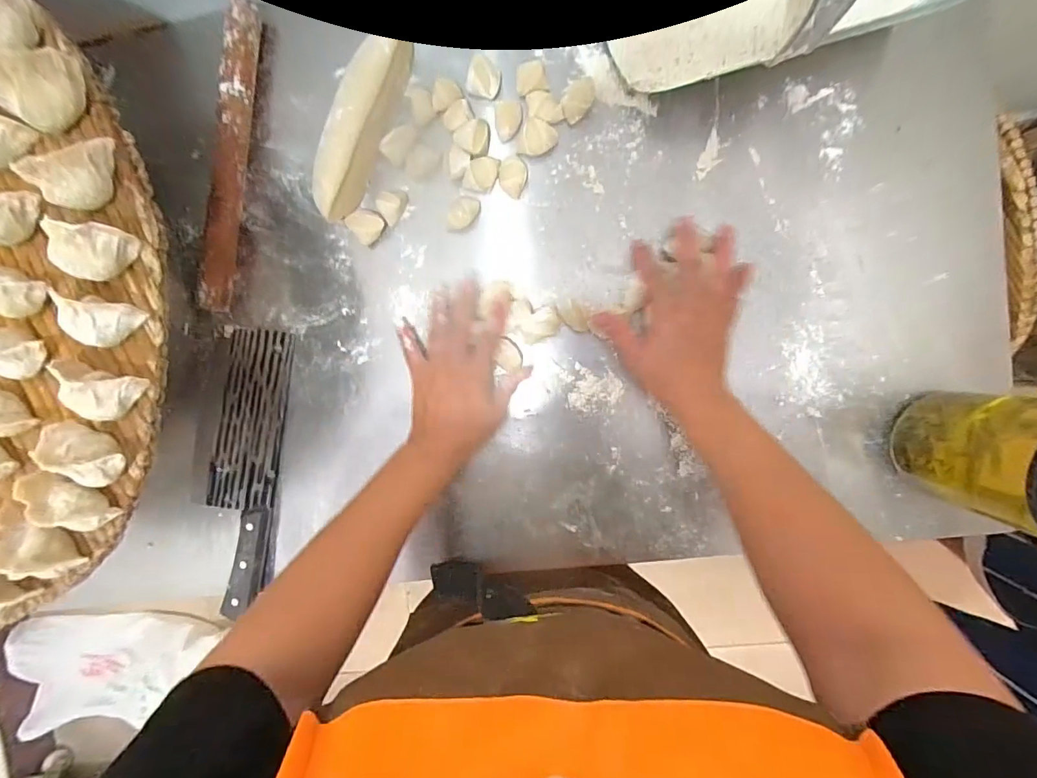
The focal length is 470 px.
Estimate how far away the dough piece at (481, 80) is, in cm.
43.7
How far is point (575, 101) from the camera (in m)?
0.426
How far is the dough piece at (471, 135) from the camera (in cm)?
43.5
